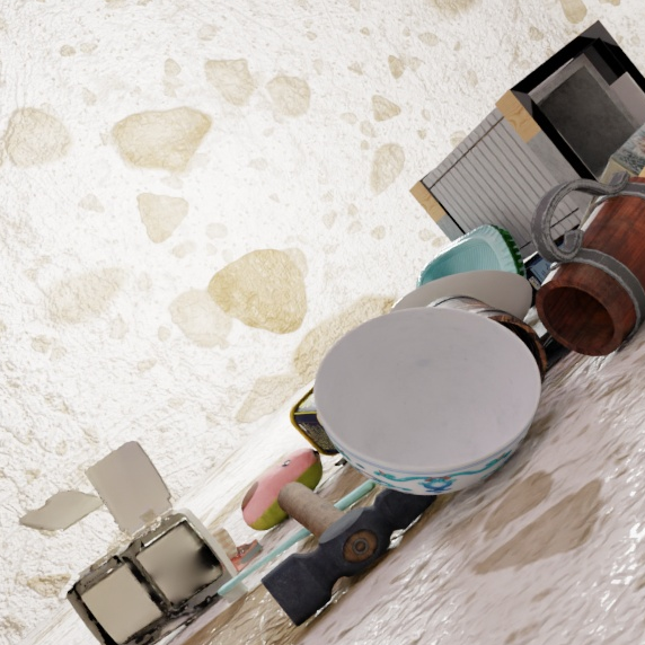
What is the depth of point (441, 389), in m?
0.64
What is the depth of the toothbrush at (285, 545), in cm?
91.8
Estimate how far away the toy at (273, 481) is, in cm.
113.1
